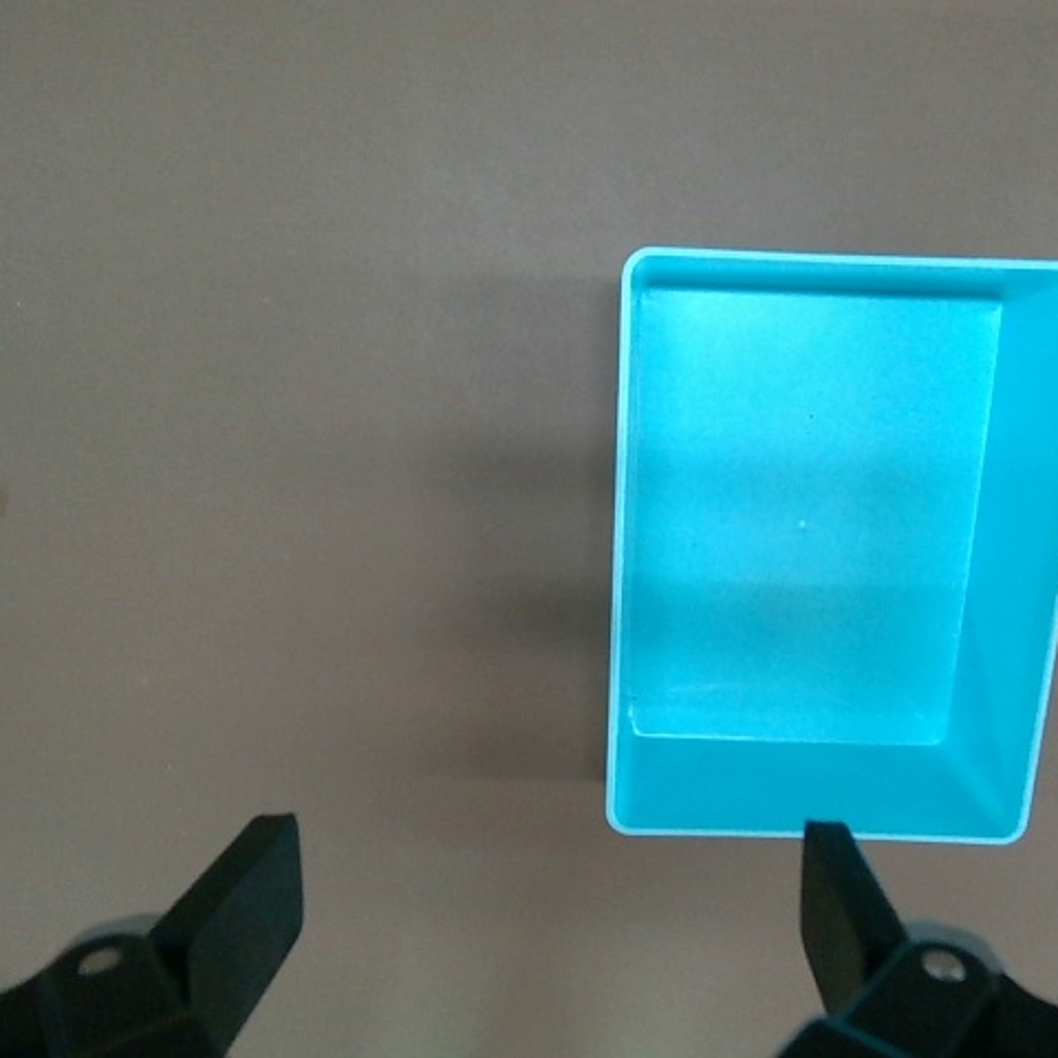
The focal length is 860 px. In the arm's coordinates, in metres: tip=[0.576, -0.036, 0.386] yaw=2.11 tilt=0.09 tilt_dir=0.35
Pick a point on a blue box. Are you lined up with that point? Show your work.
Blue box: at (858, 430)
Spot straight below the gripper: (603, 503)
Error right in the picture ≈ 0.159 m
Error up in the picture ≈ 0.044 m
Picture right, in the arm's axes = (cos(yaw), sin(yaw)) = (cos(2.11), sin(2.11)) = (-0.513, 0.858)
Picture up, in the arm's axes = (-sin(yaw), cos(yaw)) = (-0.858, -0.513)
Move = error right × picture right + error up × picture up = 0.159 × (-0.513, 0.858) + 0.044 × (-0.858, -0.513) = (-0.119, 0.114) m
Target = tip + move = (0.576, -0.036) + (-0.119, 0.114) = (0.457, 0.078) m
Distance to move = √((-0.119)² + 0.114²) = 0.165 m
Lined up (within 0.02 m)? 0.165 ≥ 0.02, so no
